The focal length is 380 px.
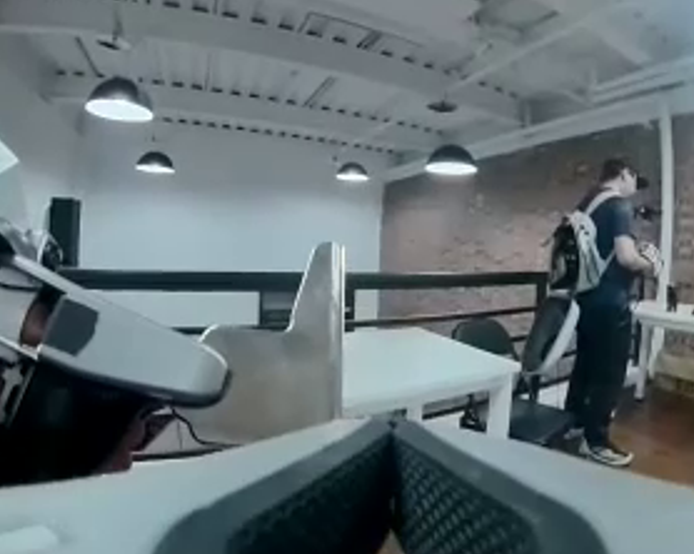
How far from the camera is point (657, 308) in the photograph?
6.787ft

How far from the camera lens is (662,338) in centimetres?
260.5

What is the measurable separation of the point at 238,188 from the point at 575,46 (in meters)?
5.185

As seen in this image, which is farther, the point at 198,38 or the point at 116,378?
the point at 198,38

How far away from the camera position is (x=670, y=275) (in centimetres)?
265.0

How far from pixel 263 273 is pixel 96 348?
1.481 metres

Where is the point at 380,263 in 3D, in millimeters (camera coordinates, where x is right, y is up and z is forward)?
(654, 261, 7362)

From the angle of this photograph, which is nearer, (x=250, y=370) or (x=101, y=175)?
(x=250, y=370)

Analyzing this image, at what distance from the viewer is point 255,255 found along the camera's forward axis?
20.827 ft

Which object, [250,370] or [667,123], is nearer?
[250,370]

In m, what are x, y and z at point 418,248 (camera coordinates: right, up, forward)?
(1.233, 0.491, 6.471)

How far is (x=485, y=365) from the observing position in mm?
1148

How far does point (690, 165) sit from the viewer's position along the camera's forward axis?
2408 mm

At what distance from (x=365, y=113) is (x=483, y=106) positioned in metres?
1.956

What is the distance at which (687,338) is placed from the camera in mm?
2447

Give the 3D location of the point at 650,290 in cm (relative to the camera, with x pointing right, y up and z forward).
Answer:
(260.4, -16.9, 267.3)

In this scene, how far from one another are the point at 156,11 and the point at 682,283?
16.834 feet

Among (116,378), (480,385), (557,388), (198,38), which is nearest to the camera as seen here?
(116,378)

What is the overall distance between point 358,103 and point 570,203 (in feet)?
10.126

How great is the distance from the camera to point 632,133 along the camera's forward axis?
9.540 ft

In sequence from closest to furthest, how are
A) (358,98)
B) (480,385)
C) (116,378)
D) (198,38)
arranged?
(116,378) → (480,385) → (198,38) → (358,98)

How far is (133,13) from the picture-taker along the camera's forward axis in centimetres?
258.0

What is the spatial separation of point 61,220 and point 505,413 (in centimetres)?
272.8
